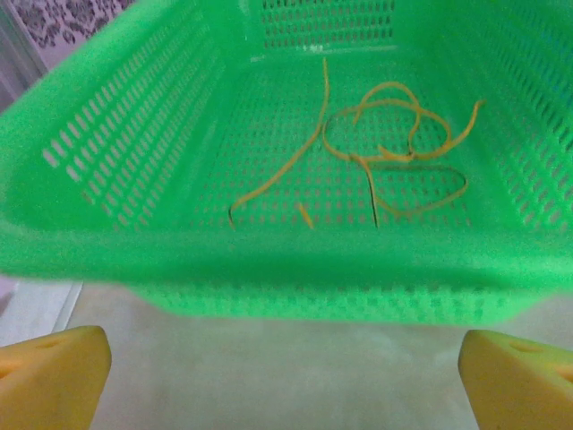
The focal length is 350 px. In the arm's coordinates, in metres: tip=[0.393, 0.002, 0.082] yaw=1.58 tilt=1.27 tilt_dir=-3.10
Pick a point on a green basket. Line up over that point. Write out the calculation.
Green basket: pixel (269, 260)
Where the gripper would land: (297, 426)
Gap right in the image ≈ -0.001 m
Gap up in the image ≈ 0.009 m
Image right, in the arm's axes = (cos(yaw), sin(yaw)) = (cos(1.58), sin(1.58)) = (-0.009, 1.000)
Image up, in the arm's axes = (-sin(yaw), cos(yaw)) = (-1.000, -0.009)
Move = gap right × image right + gap up × image up = -0.001 × (-0.009, 1.000) + 0.009 × (-1.000, -0.009) = (-0.009, -0.001) m
Target = tip + move = (0.393, 0.002) + (-0.009, -0.001) = (0.384, 0.001) m
Distance to move = √((-0.009)² + (-0.001)²) = 0.009 m
Lined up before the move (within 0.02 m)? 0.009 < 0.02, so yes
